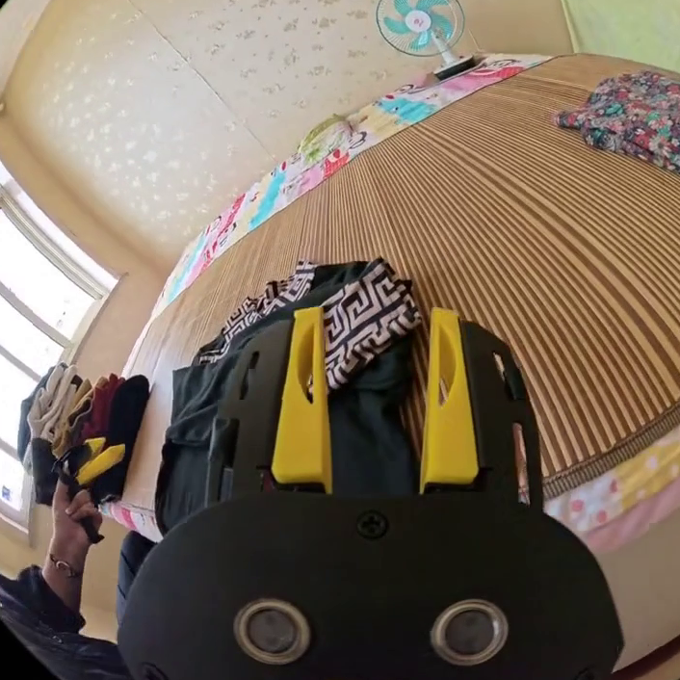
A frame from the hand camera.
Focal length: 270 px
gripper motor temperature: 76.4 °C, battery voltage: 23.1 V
Is point (385, 129) at less than 40 cm from the camera? Return a boolean.
false
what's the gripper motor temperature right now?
76.4 °c
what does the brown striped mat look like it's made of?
it looks like bamboo or something similar.
So which is further, point (427, 296) or point (309, 143)?
Point (309, 143) lies farther out.
what depth is point (349, 147) at
(Unit: cm)
Around 97.3 cm.
Which is nearer in depth, the wide bed seen at (584, 230) or point (471, 173)?
The wide bed seen at (584, 230), I think.
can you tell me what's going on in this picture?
a gripper with yellow fingers is over a dark garment with a patterned trim on a bed, while someone's hand holds another yellow-tipped gripper near a pile of clothes on the left.
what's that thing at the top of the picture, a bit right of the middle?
it's a small electric fan with teal blades.
